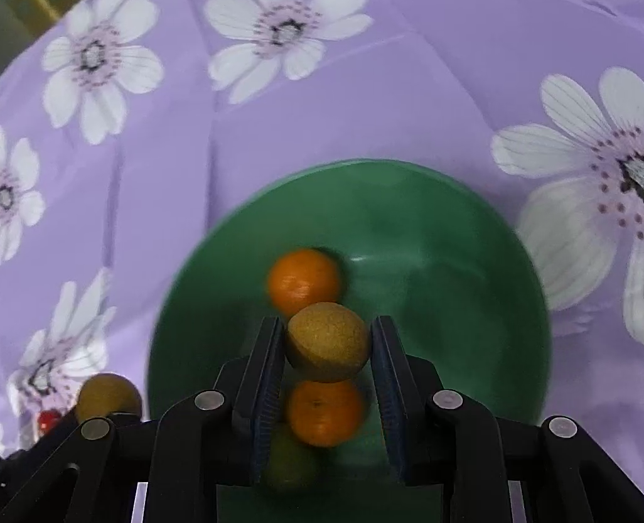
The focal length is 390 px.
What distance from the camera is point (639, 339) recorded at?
16.4cm

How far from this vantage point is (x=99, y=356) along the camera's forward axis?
294 millimetres

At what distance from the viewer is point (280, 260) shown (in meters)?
0.243

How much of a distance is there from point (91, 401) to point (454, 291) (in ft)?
0.626

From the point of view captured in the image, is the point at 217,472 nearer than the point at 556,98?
Yes

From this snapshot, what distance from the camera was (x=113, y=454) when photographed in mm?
65

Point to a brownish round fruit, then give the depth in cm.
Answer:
(327, 343), 11.4 cm

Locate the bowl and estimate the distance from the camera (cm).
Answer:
(425,224), 20.7 cm

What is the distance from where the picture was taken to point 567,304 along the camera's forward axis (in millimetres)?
193

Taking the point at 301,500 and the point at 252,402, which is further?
the point at 301,500

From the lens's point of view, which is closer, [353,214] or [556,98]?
[353,214]

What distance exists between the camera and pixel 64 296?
1.295 ft

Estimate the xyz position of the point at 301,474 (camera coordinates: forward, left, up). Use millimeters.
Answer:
(187, 11, -116)

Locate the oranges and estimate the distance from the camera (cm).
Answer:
(304, 280), 23.0 cm

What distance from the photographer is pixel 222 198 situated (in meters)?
0.335

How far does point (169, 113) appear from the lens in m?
0.471

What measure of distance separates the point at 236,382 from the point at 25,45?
3.755ft

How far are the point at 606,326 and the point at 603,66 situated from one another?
0.850 ft

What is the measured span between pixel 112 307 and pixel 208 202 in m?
0.139

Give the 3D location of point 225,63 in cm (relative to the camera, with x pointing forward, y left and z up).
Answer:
(46.5, 13.3, 26.6)
